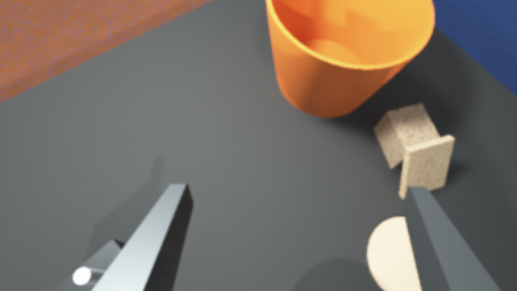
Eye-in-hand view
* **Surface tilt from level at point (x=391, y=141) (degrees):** 90
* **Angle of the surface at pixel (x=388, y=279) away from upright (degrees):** 90
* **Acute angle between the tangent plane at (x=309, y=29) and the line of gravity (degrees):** 10
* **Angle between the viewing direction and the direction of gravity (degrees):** 23
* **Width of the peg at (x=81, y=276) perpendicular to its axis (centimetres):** 1.1
